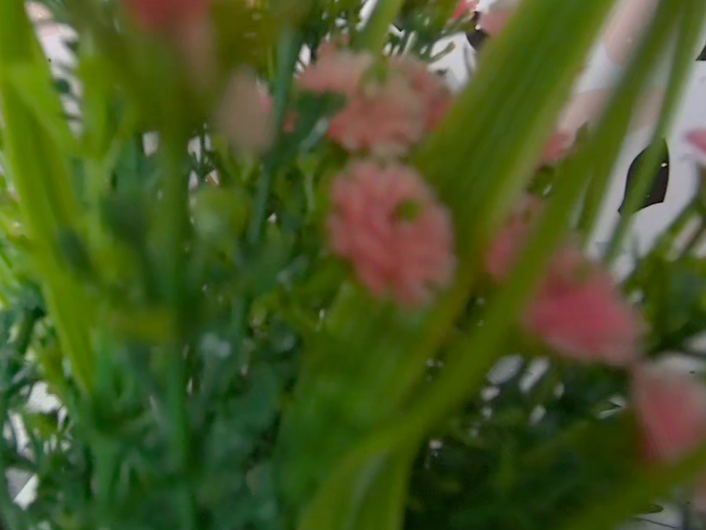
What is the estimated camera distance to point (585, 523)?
6.8 centimetres

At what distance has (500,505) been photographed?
71mm

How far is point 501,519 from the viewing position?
72mm

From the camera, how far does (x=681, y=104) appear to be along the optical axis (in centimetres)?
30.4

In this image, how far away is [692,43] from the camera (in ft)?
0.913
